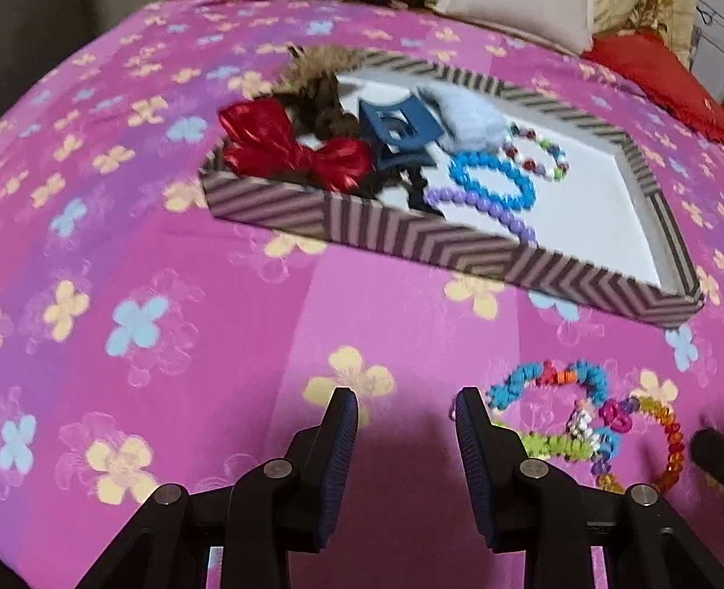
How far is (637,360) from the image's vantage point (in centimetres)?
18.4

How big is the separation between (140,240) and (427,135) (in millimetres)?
205

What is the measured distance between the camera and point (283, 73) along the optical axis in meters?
0.232

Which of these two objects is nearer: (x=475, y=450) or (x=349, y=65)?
(x=475, y=450)

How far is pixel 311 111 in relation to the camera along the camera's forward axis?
248mm

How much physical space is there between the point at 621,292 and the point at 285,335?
0.191 meters

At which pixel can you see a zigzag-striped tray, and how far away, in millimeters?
[445,247], 193 millimeters

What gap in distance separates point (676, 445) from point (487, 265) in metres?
0.163

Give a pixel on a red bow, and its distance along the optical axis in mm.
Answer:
(293,150), 215 mm

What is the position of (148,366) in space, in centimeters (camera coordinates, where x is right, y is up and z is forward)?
(-11.0, -3.5, 16.6)

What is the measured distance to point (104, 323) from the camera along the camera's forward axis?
176 millimetres

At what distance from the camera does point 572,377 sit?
0.172 meters

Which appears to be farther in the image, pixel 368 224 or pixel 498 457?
pixel 368 224

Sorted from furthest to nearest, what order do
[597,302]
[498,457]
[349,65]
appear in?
[349,65] → [597,302] → [498,457]

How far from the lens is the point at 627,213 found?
0.263 m

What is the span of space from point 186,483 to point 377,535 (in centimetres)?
8.6

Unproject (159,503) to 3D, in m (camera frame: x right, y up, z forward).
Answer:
(-0.048, -0.046, 0.065)

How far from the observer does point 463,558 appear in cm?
12.6

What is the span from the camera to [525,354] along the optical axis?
184mm
